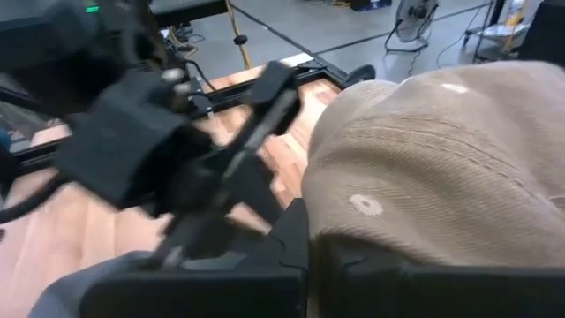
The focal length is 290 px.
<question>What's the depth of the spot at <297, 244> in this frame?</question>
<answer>6.8 cm</answer>
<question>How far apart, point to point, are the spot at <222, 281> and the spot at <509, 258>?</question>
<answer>7.9 cm</answer>
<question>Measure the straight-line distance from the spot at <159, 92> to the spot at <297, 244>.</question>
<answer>9.7 cm</answer>
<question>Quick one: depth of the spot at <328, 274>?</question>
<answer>7.3 cm</answer>
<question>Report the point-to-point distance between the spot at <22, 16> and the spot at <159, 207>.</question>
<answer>10.8 cm</answer>
